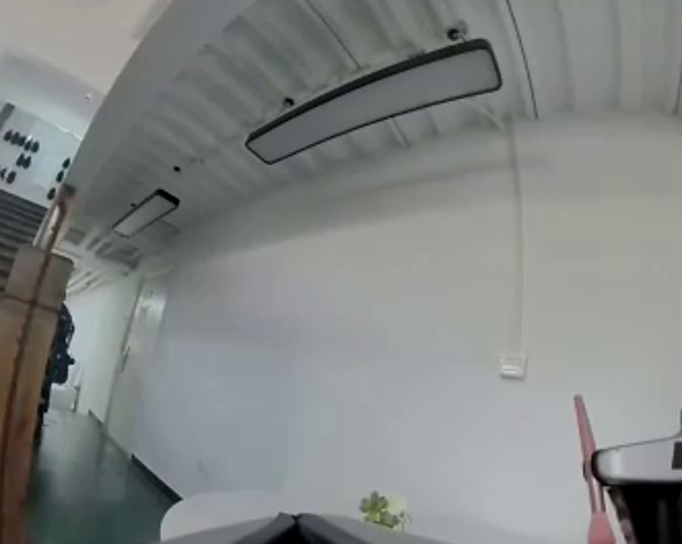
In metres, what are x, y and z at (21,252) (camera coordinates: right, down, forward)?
(-0.815, -0.115, 0.594)

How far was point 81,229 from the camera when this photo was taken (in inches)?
130.99

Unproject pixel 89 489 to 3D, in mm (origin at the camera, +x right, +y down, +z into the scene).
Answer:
(-1836, 1472, 1439)

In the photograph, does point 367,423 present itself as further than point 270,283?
No

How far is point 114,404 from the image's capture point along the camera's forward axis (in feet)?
9.56

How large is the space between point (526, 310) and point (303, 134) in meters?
1.25

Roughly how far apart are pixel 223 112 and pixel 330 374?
1.71m

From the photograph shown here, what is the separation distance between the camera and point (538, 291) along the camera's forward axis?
1.19m

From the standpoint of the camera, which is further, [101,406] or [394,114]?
[101,406]

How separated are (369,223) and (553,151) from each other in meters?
1.00

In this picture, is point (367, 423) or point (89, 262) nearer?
point (367, 423)

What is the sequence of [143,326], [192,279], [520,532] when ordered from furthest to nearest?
[143,326] → [192,279] → [520,532]

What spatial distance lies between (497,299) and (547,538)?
3.083ft

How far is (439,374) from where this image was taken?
4.093ft

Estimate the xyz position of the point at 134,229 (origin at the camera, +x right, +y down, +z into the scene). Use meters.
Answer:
(-1.987, -0.517, 2.767)

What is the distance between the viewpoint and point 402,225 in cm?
169.7

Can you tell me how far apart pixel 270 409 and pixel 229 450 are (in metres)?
0.45

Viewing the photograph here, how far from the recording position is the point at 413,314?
4.730ft

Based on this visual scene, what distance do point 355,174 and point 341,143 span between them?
0.21 metres

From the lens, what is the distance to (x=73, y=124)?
4.41 meters

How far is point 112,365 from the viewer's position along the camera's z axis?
3.25 m

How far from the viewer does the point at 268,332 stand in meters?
1.90

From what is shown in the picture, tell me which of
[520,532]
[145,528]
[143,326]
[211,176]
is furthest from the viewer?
[143,326]
